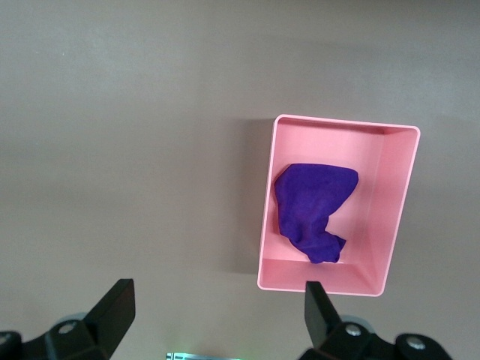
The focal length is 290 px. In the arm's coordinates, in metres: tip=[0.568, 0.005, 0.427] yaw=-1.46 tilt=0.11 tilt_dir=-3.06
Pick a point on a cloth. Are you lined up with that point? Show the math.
Cloth: pixel (310, 190)
Going straight down, the gripper lands at: (234, 163)
Offset right in the picture ≈ 0.147 m
Offset up in the picture ≈ -0.051 m
Picture right, in the arm's axes = (cos(yaw), sin(yaw)) = (cos(-1.46), sin(-1.46)) = (0.111, -0.994)
Picture up, in the arm's axes = (-sin(yaw), cos(yaw)) = (0.994, 0.111)
Move = offset right × picture right + offset up × picture up = 0.147 × (0.111, -0.994) + (-0.051) × (0.994, 0.111) = (-0.034, -0.152) m
Target = tip + move = (0.568, 0.005) + (-0.034, -0.152) = (0.534, -0.147) m
Length of the move = √((-0.034)² + (-0.152)²) = 0.156 m
Lined up (within 0.02 m)? 0.156 ≥ 0.02, so no
